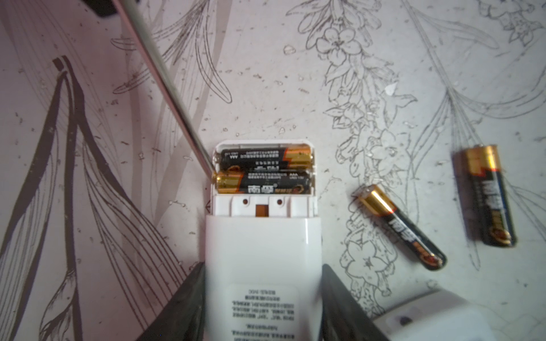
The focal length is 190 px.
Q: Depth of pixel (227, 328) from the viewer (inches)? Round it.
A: 3in
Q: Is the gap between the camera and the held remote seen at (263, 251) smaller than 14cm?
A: yes
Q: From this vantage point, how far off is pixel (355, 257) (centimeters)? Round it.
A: 10cm
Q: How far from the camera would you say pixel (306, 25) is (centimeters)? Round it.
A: 11cm
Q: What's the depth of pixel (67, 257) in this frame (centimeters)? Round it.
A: 11cm
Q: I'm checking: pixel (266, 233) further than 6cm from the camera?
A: yes
